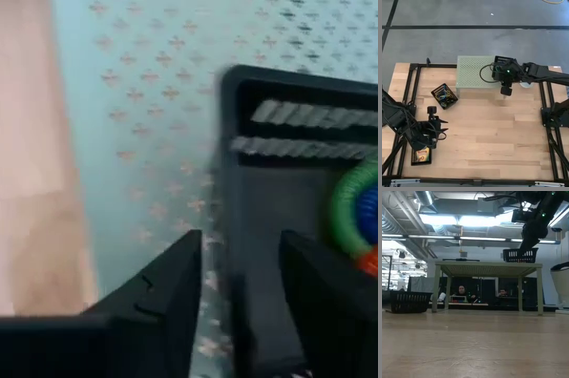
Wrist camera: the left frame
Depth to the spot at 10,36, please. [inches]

11.2 inches.

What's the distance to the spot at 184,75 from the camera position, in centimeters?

14.8 centimeters.

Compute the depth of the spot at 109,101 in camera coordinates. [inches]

5.4 inches.

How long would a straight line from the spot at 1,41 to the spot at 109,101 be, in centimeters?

20.4 centimeters.

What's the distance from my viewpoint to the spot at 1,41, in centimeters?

28.1 centimeters.

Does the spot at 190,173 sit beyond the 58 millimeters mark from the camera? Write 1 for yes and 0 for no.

1

